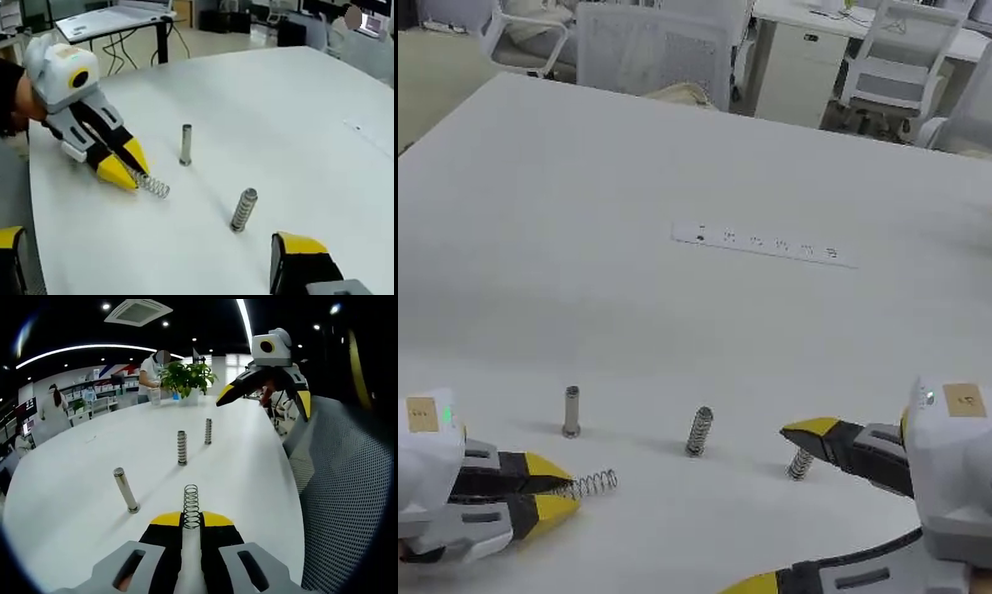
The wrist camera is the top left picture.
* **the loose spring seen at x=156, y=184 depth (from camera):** 26.9 cm
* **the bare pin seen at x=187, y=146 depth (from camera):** 29.5 cm
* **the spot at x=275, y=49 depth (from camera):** 85.2 cm
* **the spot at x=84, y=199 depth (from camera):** 25.0 cm
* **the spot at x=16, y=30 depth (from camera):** 143.7 cm
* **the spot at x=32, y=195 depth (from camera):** 24.0 cm
